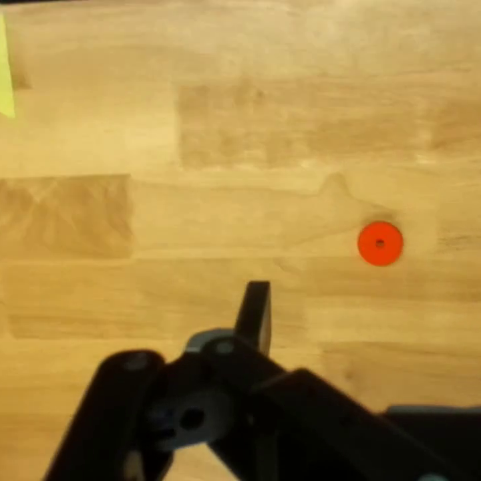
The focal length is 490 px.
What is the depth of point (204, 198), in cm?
42.9
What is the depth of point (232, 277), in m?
0.44
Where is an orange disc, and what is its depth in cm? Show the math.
Position in the image: (379, 241)
Endpoints: (357, 243), (403, 243)
Size in the image = 403 - 357 = 46 px
Real size ~ 3.7 cm
Distance from the camera = focal length * real size / size in the image = 490 * 3.7 / 46 = 39.4 cm
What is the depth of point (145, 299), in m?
0.45
